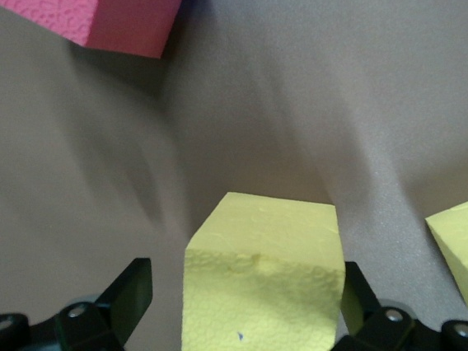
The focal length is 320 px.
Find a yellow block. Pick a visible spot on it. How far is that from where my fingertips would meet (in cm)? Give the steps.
Where the fingertips would meet: pixel (246, 277), depth ≈ 16.4 cm
Yellow block: pixel (264, 277), depth ≈ 11.4 cm
Ahead = object depth − fingertip depth = 11.4 − 16.4 = -5.0 cm
Right of the fingertips ≈ 1.0 cm
Down from the fingertips ≈ -1.9 cm
Distance = √(ahead² + right² + down²) = √((-5.0)² + 1.0² + (-1.9)²) = 5.4 cm
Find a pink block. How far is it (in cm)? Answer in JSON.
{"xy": [109, 2], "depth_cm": 11.1}
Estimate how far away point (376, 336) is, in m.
0.093
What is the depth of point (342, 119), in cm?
16.1
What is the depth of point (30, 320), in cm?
21.5
